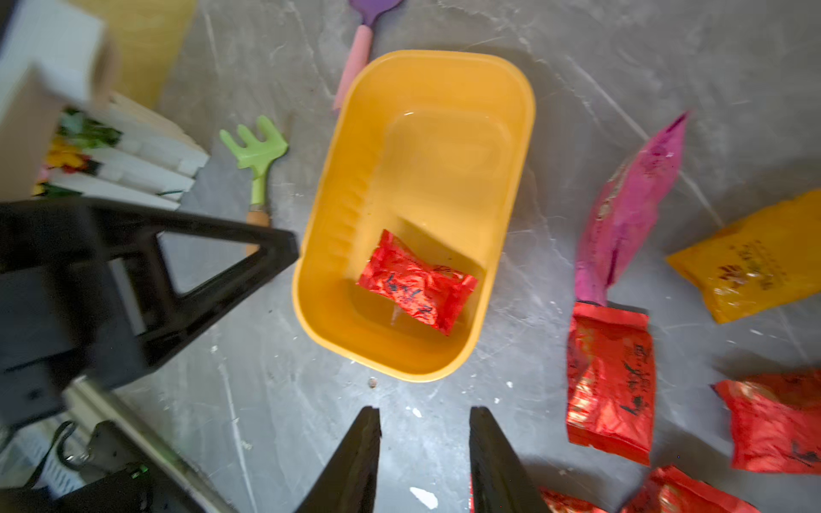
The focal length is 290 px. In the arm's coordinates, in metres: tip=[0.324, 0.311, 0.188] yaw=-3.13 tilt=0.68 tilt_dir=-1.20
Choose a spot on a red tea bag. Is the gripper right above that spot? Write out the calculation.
Red tea bag: pixel (431, 291)
Spot straight below the gripper: (463, 363)
Offset right in the image ≈ -0.030 m
Offset up in the image ≈ 0.049 m
Image right, in the arm's axes = (cos(yaw), sin(yaw)) = (cos(-3.13), sin(-3.13)) = (-1.000, -0.012)
Image up, in the arm's axes = (-sin(yaw), cos(yaw)) = (0.012, -1.000)
Move = offset right × image right + offset up × image up = -0.030 × (-1.000, -0.012) + 0.049 × (0.012, -1.000) = (0.031, -0.049) m
Target = tip + move = (0.324, 0.311) + (0.031, -0.049) = (0.355, 0.262) m
Length of the move = √(0.031² + (-0.049)²) = 0.058 m
Lined up (within 0.02 m)? 0.058 ≥ 0.02, so no
